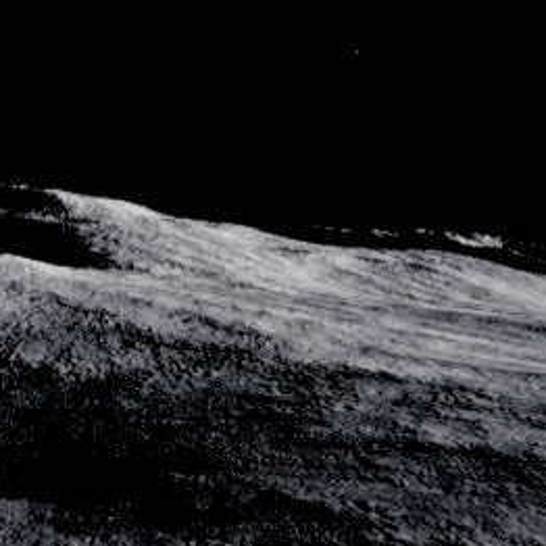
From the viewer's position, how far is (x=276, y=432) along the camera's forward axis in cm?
4525

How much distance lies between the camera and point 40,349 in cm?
7646

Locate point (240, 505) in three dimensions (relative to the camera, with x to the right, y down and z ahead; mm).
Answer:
(-1534, 11353, 30708)

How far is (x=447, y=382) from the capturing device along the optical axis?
219 ft

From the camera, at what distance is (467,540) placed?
24.9 meters

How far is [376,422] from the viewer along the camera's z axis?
47663mm

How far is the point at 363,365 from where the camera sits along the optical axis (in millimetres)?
76384

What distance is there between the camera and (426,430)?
45.0 metres

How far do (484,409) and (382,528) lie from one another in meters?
28.7

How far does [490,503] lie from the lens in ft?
97.3

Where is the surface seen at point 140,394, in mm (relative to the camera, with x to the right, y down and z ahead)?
(-11720, 11299, 58763)

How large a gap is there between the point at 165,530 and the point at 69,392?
34.7 m

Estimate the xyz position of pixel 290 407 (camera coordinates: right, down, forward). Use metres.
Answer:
(1.51, 11.31, 53.24)

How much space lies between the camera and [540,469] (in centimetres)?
3532
